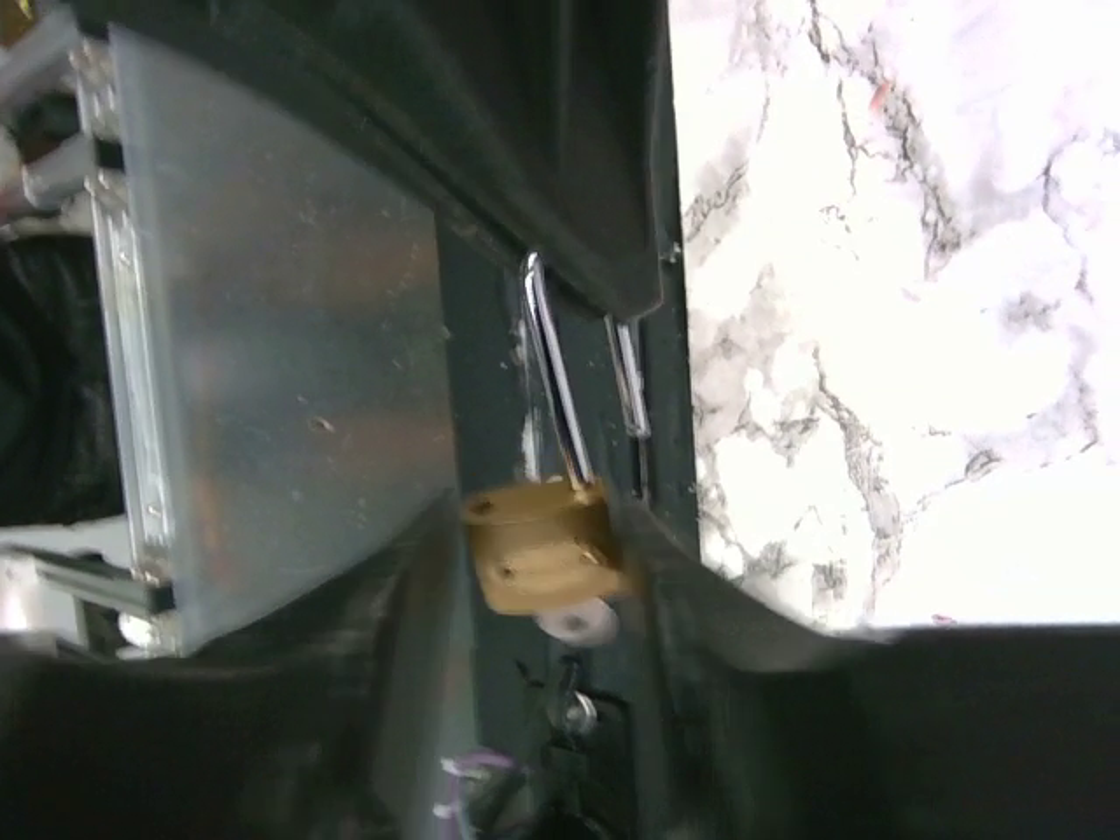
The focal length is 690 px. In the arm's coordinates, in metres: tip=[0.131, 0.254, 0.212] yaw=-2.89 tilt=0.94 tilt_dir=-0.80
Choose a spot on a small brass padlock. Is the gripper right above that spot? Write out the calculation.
Small brass padlock: at (543, 538)
Spot straight below the gripper: (536, 514)
Gap right in the picture ≈ 0.008 m
Gap up in the picture ≈ -0.001 m
Picture right, in the arm's axes = (cos(yaw), sin(yaw)) = (cos(-2.89), sin(-2.89)) = (-0.969, -0.249)
Picture up, in the arm's axes = (-sin(yaw), cos(yaw)) = (0.249, -0.969)
Move = gap right * picture right + gap up * picture up = 0.008 * (-0.969, -0.249) + (-0.001) * (0.249, -0.969) = (-0.008, -0.001) m
Target = tip + move = (0.131, 0.254) + (-0.008, -0.001) = (0.123, 0.253) m
Distance to move = sqrt((-0.008)^2 + (-0.001)^2) = 0.008 m
Lined up (within 0.02 m)? 0.008 < 0.02, so yes
